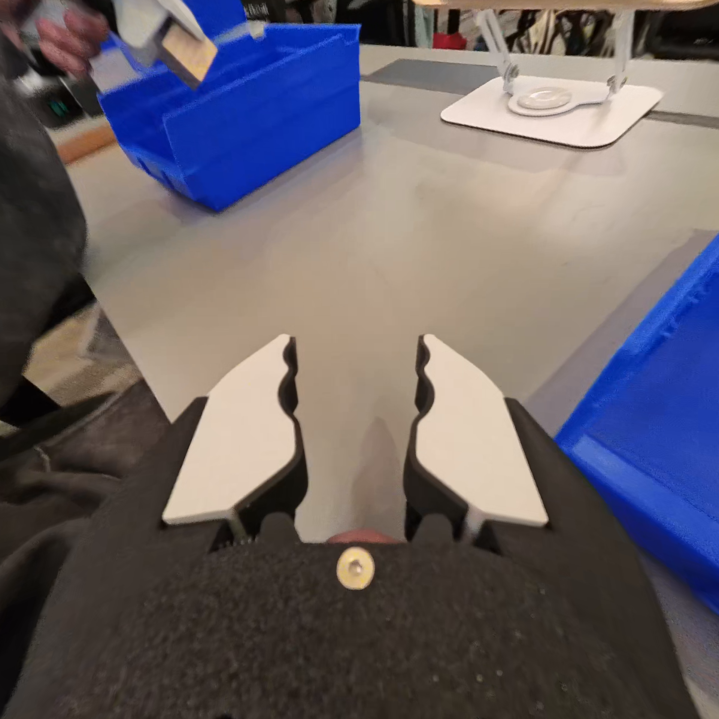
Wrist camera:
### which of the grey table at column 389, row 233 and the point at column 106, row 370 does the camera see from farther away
the point at column 106, row 370

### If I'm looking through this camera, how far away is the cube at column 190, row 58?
31.3 cm

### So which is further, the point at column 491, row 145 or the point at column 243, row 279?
the point at column 491, row 145

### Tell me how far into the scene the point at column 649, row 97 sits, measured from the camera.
36.4 cm

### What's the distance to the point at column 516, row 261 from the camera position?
25.6 cm

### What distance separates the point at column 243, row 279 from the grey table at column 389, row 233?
15.4 cm

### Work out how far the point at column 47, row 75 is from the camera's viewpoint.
28.9 cm

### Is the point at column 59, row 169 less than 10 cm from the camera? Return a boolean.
false

